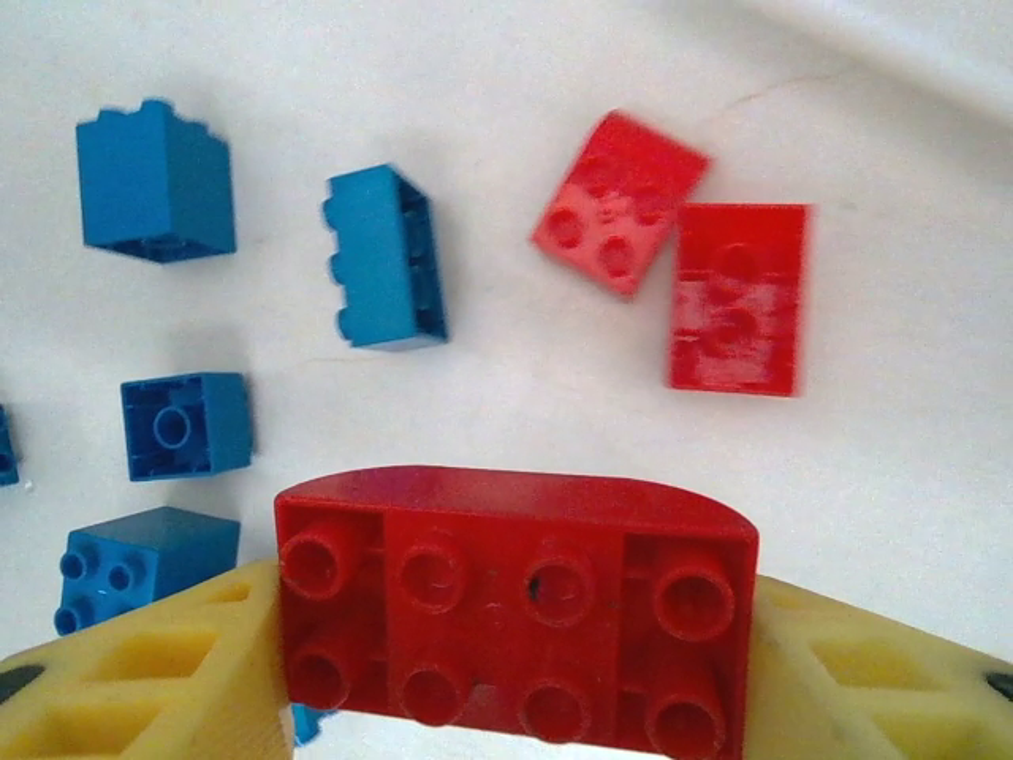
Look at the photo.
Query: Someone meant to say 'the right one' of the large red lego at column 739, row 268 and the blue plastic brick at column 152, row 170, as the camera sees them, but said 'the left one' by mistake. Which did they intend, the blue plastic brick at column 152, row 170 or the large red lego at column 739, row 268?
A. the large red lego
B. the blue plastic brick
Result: A
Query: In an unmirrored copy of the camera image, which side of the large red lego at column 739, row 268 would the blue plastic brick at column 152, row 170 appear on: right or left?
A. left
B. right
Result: A
